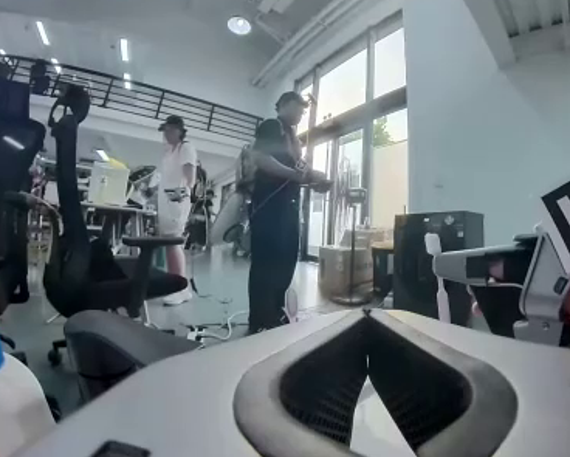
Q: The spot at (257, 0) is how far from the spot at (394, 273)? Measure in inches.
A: 234.2 in.
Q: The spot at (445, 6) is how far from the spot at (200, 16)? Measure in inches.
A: 243.4 in.
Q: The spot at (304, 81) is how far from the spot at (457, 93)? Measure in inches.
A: 183.2 in.
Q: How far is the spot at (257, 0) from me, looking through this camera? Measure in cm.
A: 393.9 cm.
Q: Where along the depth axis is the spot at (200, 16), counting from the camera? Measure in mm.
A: 5070 mm.
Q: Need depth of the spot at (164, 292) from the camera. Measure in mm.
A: 1043 mm.
